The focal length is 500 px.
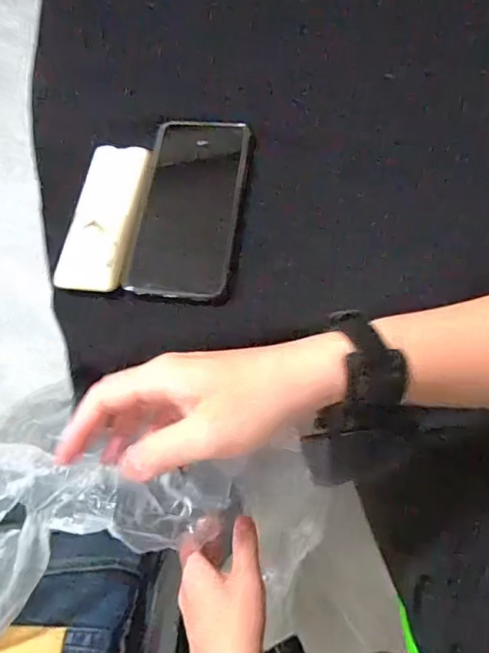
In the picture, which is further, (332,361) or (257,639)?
(257,639)

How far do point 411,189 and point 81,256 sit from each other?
1.413 feet

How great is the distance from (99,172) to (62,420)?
0.296 meters

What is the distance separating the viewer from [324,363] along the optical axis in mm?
272

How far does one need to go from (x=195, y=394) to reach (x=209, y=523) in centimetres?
24.7

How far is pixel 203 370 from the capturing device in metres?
0.270

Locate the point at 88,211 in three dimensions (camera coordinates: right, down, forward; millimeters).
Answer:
(-119, -87, 378)

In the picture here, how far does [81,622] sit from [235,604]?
212 mm

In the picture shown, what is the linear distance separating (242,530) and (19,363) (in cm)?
90.9

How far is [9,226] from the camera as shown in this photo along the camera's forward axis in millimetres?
1227

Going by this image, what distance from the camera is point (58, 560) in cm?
52.4

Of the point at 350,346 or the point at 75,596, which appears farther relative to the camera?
the point at 75,596

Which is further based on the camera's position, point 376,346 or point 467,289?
point 467,289

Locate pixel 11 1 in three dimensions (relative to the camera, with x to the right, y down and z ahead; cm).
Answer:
(-72.7, -101.6, 155.5)

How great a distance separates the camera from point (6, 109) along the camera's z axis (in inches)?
55.11

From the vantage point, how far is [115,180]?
1.299 ft

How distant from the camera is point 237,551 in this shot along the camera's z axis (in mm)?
415

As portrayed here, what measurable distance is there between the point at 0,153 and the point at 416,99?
1.135 meters

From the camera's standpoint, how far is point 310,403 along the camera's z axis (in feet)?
0.877

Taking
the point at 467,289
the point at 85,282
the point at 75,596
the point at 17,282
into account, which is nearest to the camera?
the point at 85,282

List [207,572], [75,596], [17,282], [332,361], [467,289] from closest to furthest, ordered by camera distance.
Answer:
[332,361] → [207,572] → [75,596] → [467,289] → [17,282]

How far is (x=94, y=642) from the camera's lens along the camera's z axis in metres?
0.488

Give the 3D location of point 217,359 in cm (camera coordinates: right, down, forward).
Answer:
(-1.5, 1.9, 27.6)
